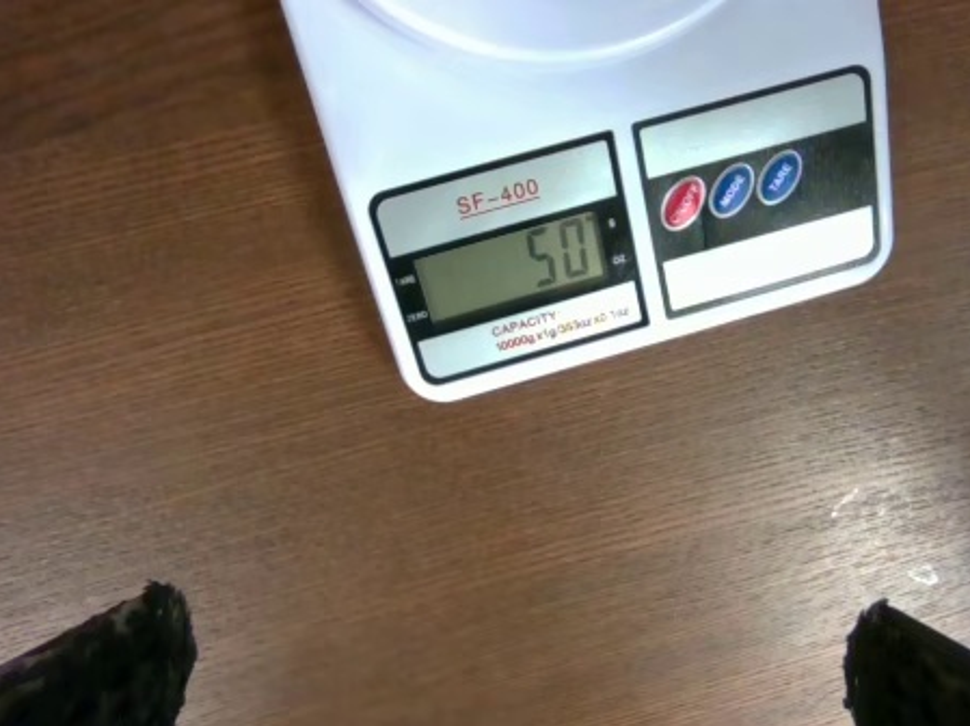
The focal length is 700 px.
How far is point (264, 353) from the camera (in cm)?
21.2
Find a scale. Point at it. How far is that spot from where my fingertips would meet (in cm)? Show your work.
Where the fingertips would meet: pixel (525, 639), depth ≈ 9.5 cm
Scale: pixel (759, 245), depth ≈ 20.4 cm
Ahead = object depth - fingertip depth = 20.4 - 9.5 = 10.9 cm
Right of the fingertips ≈ 6.7 cm
Down from the fingertips ≈ -7.6 cm
Distance = √(ahead² + right² + down²) = √(10.9² + 6.7² + (-7.6)²) = 14.9 cm
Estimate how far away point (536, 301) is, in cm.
20.0
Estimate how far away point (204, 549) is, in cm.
22.4
